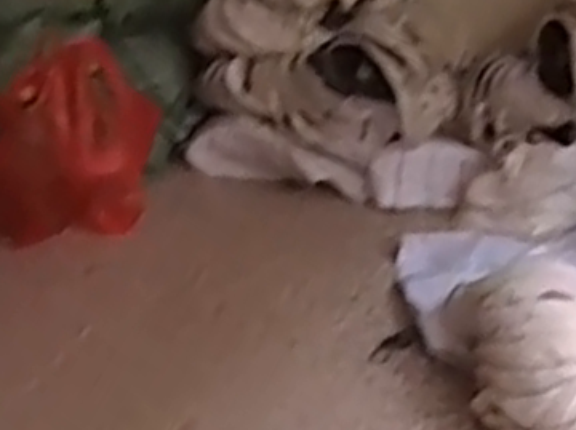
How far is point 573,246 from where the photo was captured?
1629 mm

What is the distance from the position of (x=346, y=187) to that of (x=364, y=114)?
0.660ft

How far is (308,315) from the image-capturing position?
1555 millimetres

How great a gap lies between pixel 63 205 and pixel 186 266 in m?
0.210

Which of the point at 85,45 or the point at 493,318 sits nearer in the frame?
the point at 493,318

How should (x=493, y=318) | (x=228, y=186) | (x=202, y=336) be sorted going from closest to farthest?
(x=493, y=318) < (x=202, y=336) < (x=228, y=186)

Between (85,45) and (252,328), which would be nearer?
(252,328)

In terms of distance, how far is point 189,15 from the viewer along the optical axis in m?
1.912

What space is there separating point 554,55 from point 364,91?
1.096 ft

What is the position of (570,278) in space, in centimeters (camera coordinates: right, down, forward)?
(35.1, 8.0, 135.7)

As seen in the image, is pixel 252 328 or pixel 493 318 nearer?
pixel 493 318

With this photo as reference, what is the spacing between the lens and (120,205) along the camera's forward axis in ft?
5.676

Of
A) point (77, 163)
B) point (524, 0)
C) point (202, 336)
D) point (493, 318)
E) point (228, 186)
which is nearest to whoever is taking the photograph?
point (493, 318)

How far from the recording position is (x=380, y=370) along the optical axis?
1.446m

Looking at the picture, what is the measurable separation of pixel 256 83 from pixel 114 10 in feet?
0.906

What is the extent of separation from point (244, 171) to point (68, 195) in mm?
318

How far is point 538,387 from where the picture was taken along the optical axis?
3.932 feet

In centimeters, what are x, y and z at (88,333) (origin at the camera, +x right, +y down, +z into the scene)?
(-27.6, 16.4, 150.4)

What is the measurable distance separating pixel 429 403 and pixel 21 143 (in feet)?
2.368

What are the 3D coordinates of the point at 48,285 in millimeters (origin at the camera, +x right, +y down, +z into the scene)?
(-350, 103, 1596)

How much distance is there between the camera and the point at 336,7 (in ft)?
6.316

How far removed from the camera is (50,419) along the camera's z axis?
1.360m

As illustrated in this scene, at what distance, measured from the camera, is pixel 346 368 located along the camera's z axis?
1.452m
